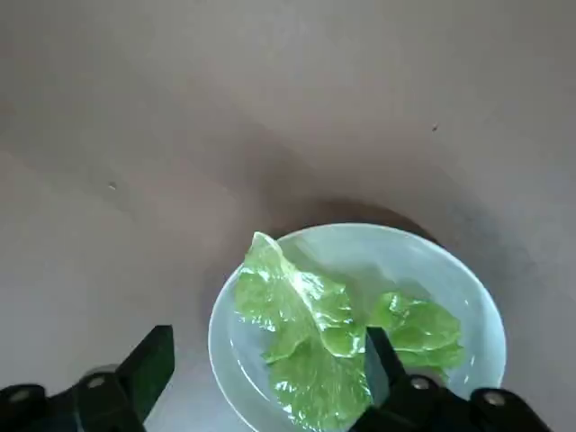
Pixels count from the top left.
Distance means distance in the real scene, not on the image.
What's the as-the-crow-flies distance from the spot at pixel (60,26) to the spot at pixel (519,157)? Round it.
Approx. 0.27 m
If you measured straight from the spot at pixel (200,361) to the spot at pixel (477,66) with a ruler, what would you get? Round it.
Approx. 0.26 m
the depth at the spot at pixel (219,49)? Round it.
Approx. 0.19 m
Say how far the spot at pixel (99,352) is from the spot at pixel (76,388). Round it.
Approx. 0.21 m
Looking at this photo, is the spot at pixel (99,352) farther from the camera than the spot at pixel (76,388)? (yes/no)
Yes
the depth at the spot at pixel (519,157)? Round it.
Approx. 0.19 m
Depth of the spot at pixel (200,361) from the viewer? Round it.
Approx. 0.26 m
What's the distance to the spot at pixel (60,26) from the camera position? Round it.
Approx. 0.20 m
